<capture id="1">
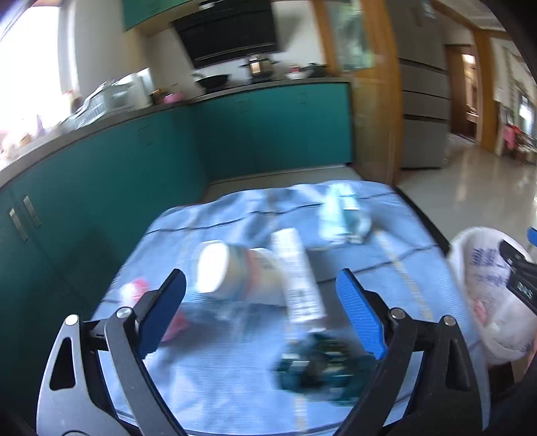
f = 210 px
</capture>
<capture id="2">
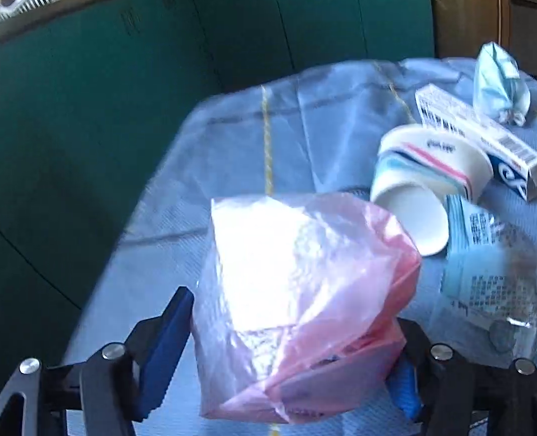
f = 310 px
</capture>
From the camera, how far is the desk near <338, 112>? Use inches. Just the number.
12.0
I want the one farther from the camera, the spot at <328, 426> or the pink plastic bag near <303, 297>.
spot at <328, 426>
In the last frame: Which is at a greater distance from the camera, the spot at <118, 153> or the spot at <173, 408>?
spot at <118, 153>
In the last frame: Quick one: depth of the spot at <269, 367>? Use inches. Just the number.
2.6
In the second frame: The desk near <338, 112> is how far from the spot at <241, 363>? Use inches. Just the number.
11.3
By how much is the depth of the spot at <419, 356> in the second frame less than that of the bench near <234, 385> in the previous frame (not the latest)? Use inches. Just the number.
2.7
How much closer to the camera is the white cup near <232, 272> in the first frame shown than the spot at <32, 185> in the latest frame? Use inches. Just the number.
10.5
